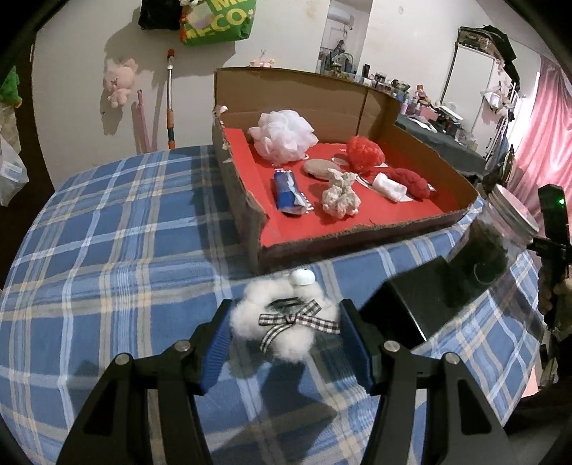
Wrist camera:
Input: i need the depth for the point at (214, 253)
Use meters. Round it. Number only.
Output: 0.18
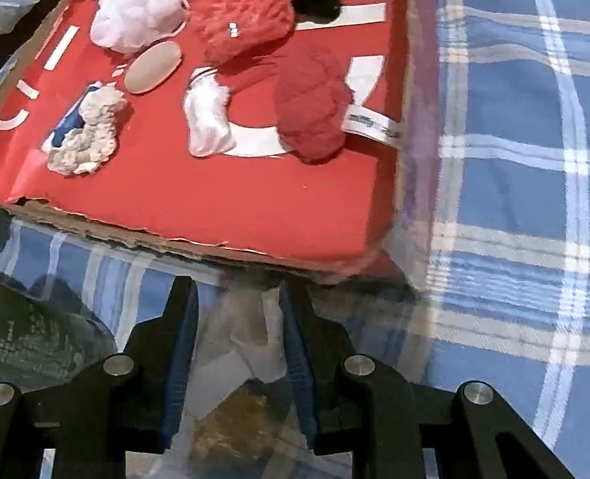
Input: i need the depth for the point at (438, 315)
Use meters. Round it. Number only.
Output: 0.16
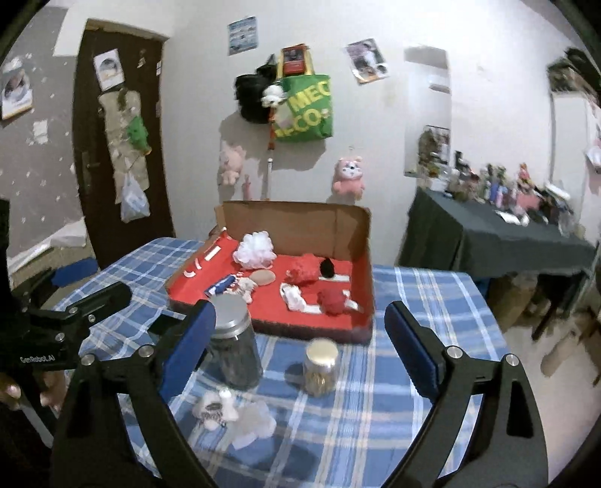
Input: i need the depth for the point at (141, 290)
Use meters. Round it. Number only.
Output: 0.43
